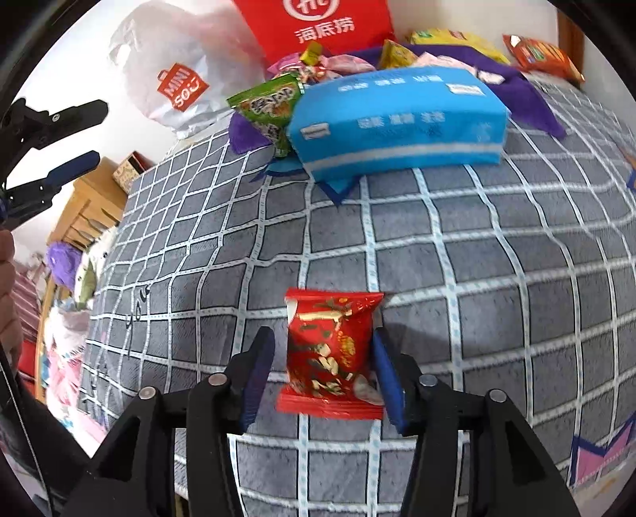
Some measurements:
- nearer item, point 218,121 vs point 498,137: point 498,137
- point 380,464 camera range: 92 millimeters
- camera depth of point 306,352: 102 millimeters
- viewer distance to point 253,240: 183 millimeters
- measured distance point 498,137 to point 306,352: 184 millimeters
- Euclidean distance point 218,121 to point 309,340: 463 millimeters
